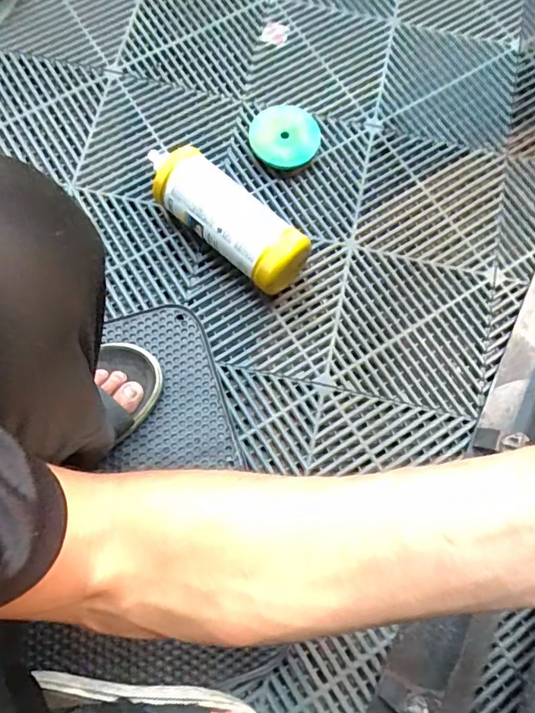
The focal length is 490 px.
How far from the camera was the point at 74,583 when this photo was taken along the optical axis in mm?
238

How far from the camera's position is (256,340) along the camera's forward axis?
0.623m

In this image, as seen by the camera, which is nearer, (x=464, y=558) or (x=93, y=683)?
(x=464, y=558)

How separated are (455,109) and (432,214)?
181 millimetres

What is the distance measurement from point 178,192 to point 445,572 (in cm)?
53.0

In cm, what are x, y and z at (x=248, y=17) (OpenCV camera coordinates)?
(-3.0, -54.7, 79.2)

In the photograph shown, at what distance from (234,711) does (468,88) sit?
34.06 inches

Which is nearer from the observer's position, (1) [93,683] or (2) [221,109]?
(1) [93,683]

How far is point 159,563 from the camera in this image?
236 mm

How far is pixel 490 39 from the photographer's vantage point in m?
0.768

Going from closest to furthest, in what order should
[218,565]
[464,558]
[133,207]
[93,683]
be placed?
[464,558] < [218,565] < [93,683] < [133,207]

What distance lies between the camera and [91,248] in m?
0.239

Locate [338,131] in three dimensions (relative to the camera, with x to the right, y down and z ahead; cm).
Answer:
(10.2, -32.3, 70.8)

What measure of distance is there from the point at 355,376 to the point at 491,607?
0.429m

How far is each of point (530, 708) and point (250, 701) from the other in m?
0.292

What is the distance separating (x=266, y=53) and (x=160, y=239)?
329 mm

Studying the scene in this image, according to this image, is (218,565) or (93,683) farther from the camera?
(93,683)

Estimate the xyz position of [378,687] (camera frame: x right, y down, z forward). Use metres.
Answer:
(0.121, 0.360, 0.535)

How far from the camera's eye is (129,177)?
2.286 feet

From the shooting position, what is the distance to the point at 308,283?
646mm

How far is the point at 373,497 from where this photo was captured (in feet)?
0.712

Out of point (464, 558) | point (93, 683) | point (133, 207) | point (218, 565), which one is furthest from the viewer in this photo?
point (133, 207)

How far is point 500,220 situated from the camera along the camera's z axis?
68.5 cm
